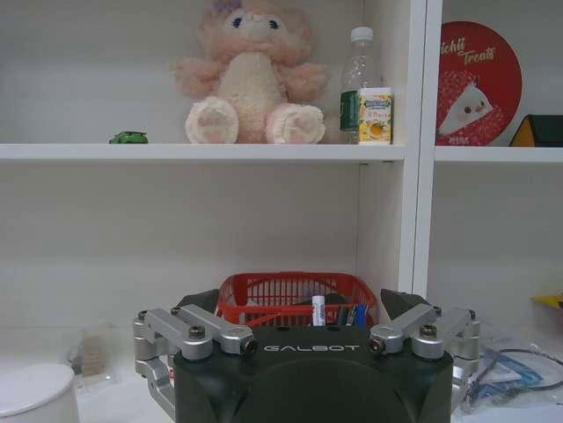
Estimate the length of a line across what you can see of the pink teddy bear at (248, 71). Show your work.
Real size: about 23.6 cm
Edge pixels: (175, 71), (325, 71)
Size in the image = 325 - 175 = 150 px
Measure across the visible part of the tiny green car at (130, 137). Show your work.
Real size: about 4.8 cm
Edge pixels: (113, 137), (146, 137)
Size in the image = 146 - 113 = 33 px
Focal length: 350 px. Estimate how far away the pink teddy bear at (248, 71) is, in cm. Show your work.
Distance = focal length * real size / size in the image = 350 * 23.6 / 150 = 55.1 cm
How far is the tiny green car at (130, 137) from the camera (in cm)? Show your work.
Distance = focal length * real size / size in the image = 350 * 4.8 / 33 = 50.9 cm
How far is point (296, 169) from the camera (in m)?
0.67
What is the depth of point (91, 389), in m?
0.50
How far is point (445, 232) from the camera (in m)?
0.69
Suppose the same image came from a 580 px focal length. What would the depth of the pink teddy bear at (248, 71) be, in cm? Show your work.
Distance = focal length * real size / size in the image = 580 * 23.6 / 150 = 91.3 cm
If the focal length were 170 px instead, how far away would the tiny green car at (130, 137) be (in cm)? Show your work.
Distance = focal length * real size / size in the image = 170 * 4.8 / 33 = 24.7 cm
